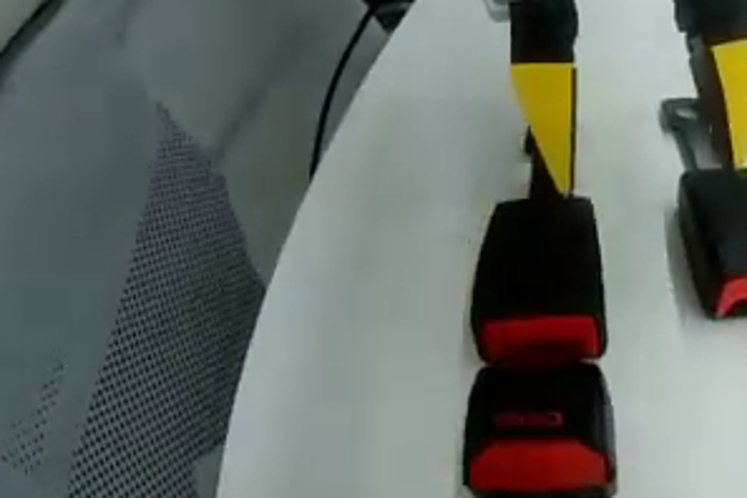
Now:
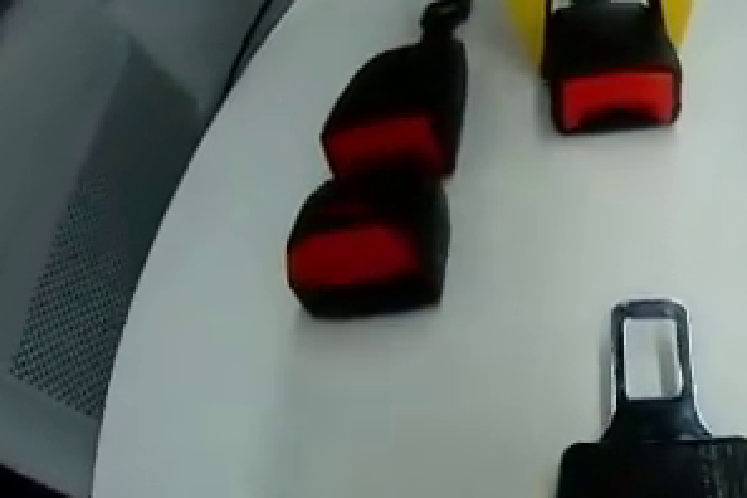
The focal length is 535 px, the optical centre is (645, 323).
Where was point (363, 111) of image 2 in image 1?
[520, 291]
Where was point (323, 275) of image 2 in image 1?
[512, 482]
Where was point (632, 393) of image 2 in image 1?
out of view
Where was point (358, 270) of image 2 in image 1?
[551, 479]
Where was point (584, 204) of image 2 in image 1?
[731, 392]
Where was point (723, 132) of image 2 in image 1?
out of view
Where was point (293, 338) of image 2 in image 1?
out of view
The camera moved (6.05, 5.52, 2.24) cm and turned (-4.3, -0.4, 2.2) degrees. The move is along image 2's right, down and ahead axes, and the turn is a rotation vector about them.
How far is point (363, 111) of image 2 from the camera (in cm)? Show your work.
In image 1: (520, 291)
Lens distortion: too large to triangulate
Depth ≈ 17.0 cm
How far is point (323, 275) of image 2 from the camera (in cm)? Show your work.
In image 1: (512, 482)
Lens distortion: too large to triangulate
Depth ≈ 14.5 cm
